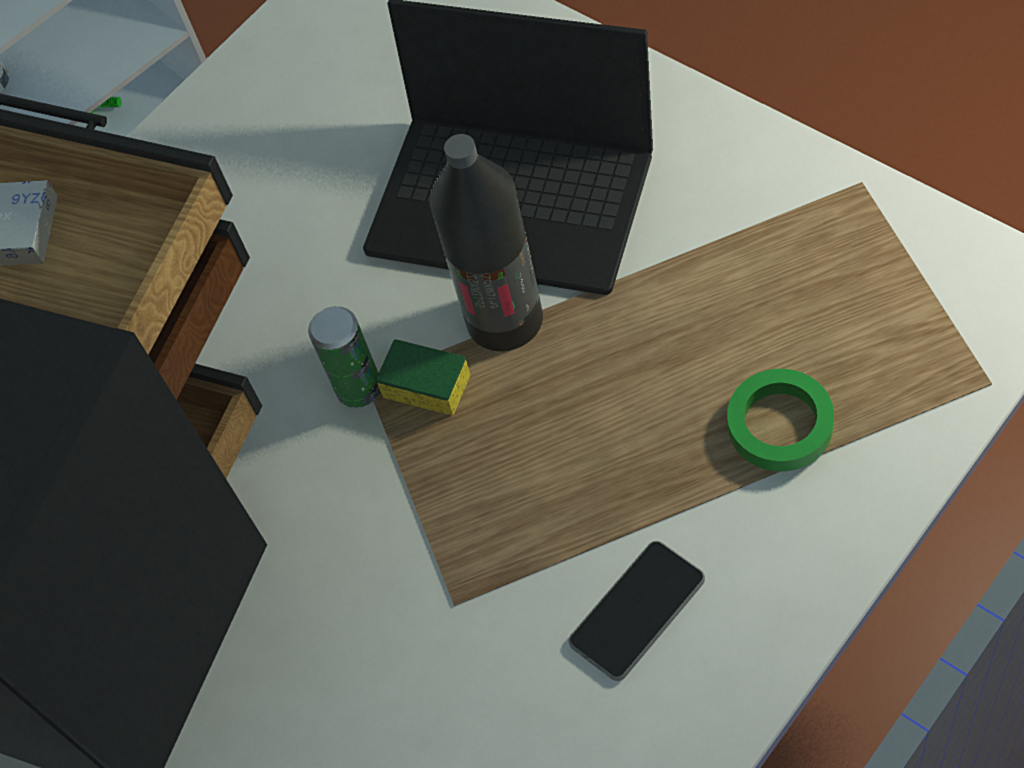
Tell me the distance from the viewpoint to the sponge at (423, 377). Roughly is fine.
1.8 meters
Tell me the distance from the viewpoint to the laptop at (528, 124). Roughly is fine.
2.0 meters
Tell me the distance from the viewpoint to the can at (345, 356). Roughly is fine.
1.7 meters
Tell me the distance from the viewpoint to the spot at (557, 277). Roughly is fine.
1.9 meters
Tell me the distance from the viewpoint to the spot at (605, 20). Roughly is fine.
3.0 meters
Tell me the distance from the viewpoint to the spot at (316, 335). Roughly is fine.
1.7 meters
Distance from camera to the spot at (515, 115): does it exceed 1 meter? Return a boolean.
True
